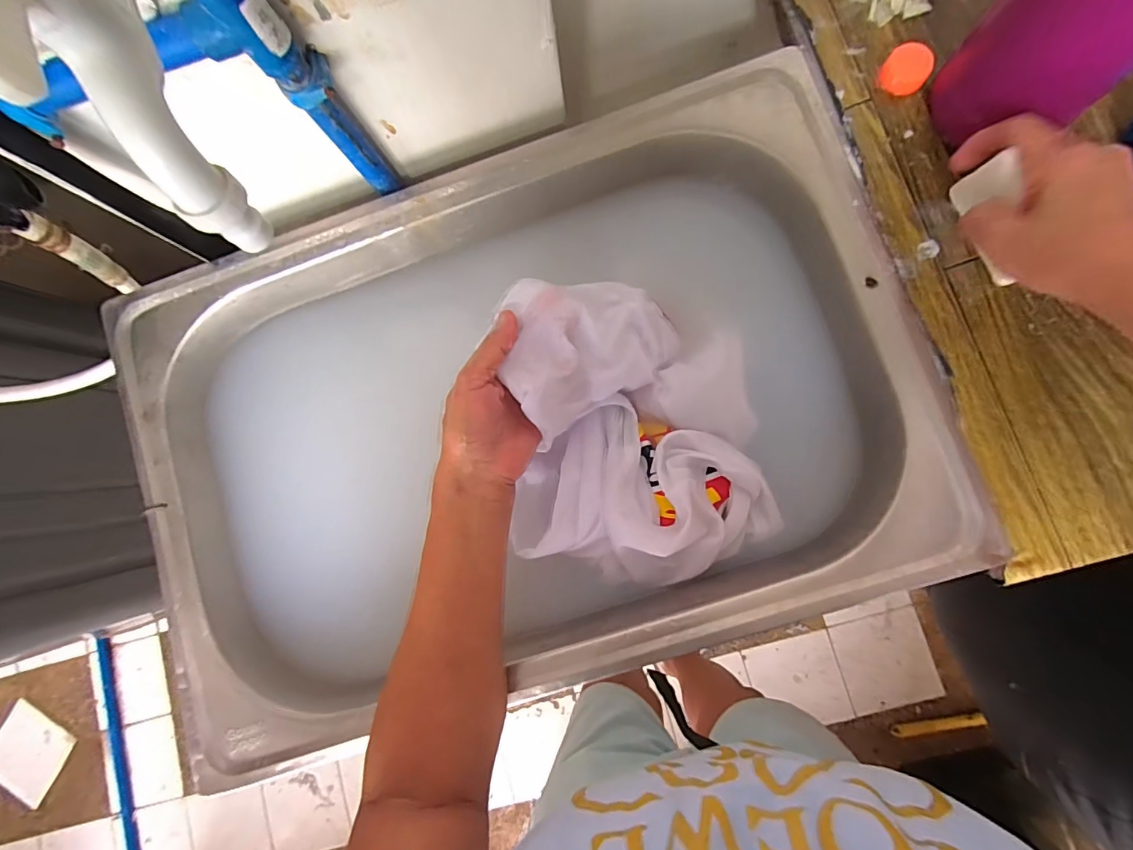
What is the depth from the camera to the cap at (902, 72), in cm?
35.5
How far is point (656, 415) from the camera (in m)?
0.320
